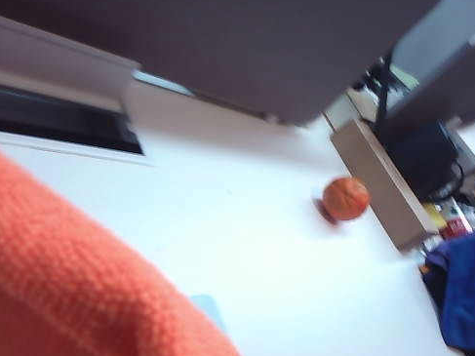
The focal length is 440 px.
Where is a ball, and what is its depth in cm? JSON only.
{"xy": [346, 197], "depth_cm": 71.2}
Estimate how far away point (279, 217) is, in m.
0.651
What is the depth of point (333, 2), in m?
0.587
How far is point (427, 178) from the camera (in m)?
0.923
